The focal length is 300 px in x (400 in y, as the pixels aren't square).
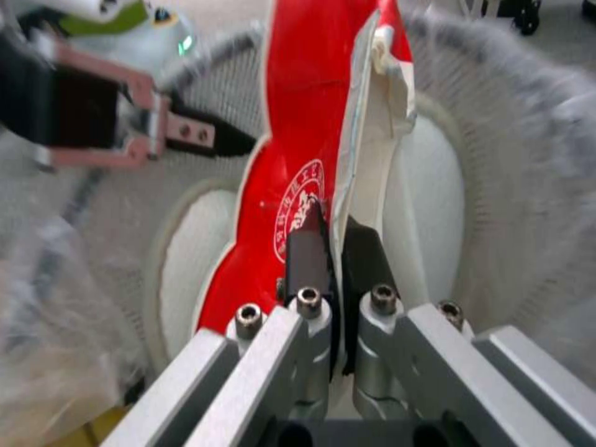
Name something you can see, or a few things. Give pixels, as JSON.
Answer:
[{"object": "white slipper", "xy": [429, 187]}, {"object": "flattened red-white paper cup", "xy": [298, 123]}]

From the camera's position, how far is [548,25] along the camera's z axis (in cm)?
111.7
